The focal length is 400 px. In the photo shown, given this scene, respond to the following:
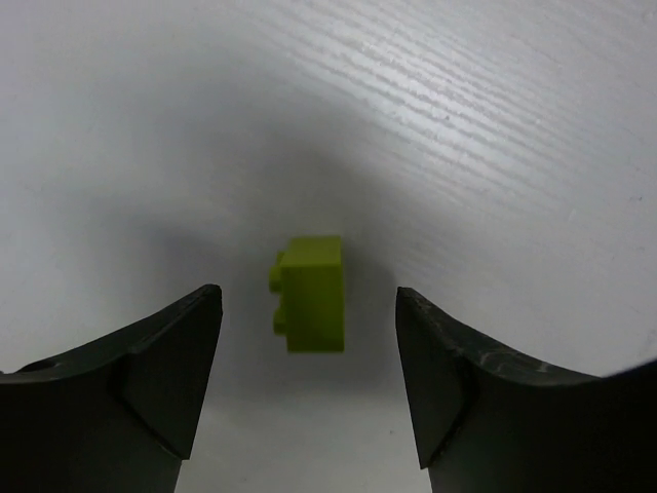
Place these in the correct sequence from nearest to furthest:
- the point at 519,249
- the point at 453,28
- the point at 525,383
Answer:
the point at 525,383
the point at 453,28
the point at 519,249

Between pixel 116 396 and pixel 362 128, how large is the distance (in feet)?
0.36

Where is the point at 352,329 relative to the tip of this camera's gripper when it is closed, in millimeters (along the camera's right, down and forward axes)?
(18, 16, 16)

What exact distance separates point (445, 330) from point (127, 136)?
0.416 ft

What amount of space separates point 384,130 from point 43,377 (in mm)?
120

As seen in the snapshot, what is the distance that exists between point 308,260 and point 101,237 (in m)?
0.09

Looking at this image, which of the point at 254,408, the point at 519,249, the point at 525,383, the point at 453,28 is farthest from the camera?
the point at 254,408

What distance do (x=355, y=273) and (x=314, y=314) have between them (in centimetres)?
3.5

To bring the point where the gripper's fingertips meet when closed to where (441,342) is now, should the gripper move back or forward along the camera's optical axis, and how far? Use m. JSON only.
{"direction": "back", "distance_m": 0.059}

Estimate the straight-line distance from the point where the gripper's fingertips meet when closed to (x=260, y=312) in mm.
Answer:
26

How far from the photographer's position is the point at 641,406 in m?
0.04

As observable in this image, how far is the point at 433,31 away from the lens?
0.13 metres

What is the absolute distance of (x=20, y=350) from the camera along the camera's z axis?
17.5 centimetres

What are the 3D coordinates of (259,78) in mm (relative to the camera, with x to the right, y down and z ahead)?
(-21, -59, 138)

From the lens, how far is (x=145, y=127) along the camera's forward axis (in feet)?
0.47

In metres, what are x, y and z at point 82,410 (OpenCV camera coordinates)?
(-0.038, 0.026, 0.064)

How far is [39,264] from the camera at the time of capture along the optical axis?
0.16 m

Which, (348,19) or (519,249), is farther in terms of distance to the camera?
(519,249)

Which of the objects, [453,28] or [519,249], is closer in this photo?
[453,28]

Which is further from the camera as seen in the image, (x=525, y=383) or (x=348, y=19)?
(x=348, y=19)

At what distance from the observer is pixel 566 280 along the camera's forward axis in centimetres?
15.6

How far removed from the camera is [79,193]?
153 millimetres

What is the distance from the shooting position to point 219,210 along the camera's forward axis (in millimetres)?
152

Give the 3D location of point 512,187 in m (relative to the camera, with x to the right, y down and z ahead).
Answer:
(0.070, -0.023, 0.146)

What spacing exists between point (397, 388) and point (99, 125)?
0.16 meters

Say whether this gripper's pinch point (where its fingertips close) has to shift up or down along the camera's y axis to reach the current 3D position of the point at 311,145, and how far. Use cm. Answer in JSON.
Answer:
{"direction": "up", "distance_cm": 5.4}

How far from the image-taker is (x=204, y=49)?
0.14 meters
